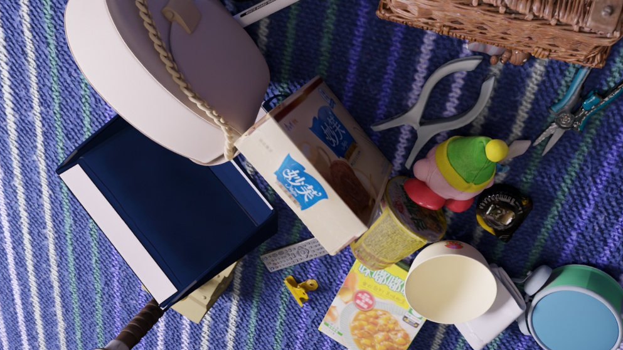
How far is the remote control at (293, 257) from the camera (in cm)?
85.6
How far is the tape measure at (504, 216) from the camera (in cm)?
73.8
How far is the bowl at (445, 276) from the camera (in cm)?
76.3
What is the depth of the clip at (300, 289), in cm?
88.5
